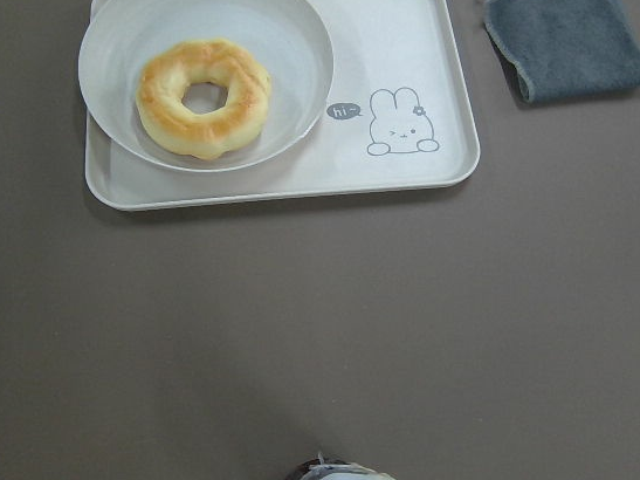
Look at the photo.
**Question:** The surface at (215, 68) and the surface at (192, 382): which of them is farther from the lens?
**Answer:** the surface at (215, 68)

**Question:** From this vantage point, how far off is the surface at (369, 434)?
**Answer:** around 368 mm

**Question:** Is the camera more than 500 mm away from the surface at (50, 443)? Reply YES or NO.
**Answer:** NO

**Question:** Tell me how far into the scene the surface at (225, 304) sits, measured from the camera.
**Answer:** around 393 mm

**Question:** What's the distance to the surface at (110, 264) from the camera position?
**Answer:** around 399 mm

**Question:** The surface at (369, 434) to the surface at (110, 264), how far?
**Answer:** around 221 mm

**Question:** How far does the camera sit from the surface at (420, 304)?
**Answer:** around 403 mm

